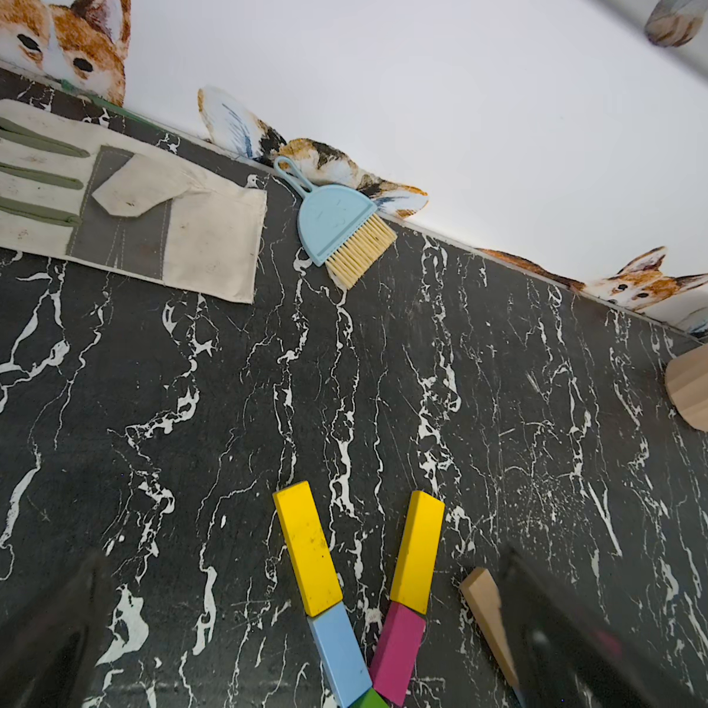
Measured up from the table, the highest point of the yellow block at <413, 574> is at 0.016 metres.
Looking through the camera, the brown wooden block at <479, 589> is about 0.359 metres away.
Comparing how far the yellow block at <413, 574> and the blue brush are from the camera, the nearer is the yellow block.
